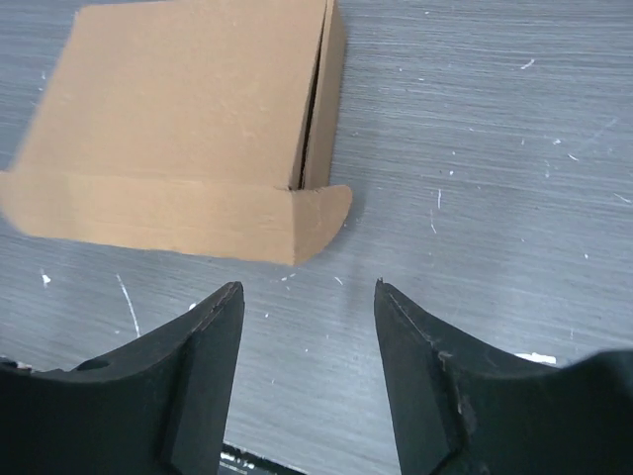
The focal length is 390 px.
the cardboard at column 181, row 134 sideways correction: left: 10 cm
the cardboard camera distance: 31 cm
